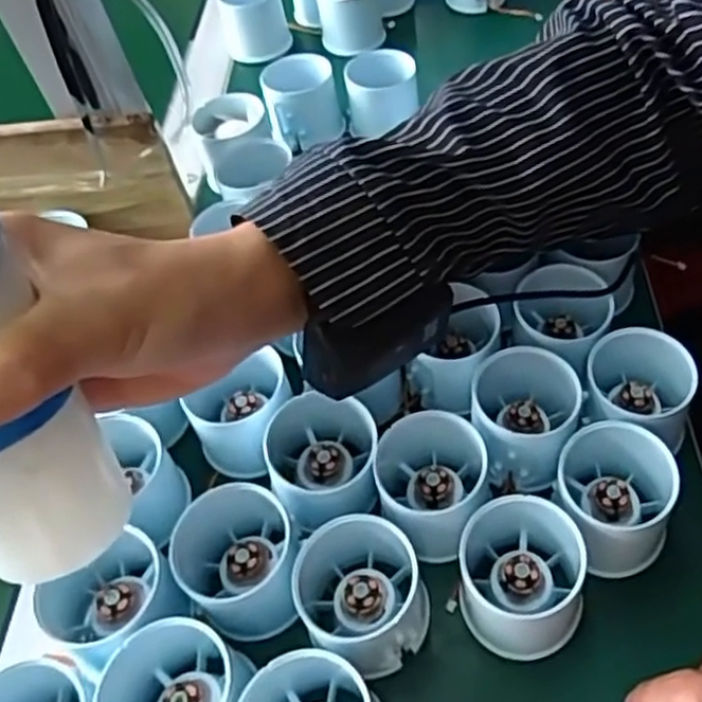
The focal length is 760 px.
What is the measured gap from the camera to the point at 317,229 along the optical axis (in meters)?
0.305

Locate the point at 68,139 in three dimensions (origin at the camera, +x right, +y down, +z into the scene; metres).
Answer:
(-0.163, -0.124, 0.447)

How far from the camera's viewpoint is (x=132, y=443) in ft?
1.336

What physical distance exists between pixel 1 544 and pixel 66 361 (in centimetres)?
8.7

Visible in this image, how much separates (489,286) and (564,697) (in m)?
0.195

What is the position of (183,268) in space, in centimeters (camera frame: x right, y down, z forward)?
(-6.1, -3.2, 28.8)

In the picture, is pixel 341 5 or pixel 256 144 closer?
pixel 256 144

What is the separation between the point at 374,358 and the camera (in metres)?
0.308

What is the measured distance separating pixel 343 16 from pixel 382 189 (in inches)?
14.16

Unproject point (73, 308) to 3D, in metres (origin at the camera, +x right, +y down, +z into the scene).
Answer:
(-0.088, -0.014, 0.252)

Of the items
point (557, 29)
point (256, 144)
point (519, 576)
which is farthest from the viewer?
point (256, 144)

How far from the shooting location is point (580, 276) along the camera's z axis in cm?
39.5

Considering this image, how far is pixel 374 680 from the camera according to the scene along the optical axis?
342 mm

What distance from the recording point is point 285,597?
1.179ft

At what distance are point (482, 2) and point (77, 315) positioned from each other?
1.783ft

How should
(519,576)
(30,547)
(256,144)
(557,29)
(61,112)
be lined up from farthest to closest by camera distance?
(256,144) > (61,112) > (557,29) > (519,576) > (30,547)

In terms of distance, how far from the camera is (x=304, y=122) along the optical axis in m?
0.547

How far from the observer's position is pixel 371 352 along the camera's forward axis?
307 millimetres

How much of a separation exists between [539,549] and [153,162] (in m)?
0.309

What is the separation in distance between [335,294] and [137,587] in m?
0.164

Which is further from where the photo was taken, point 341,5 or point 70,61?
point 341,5

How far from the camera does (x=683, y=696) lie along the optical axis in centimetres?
26.3

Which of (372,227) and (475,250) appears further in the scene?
(475,250)
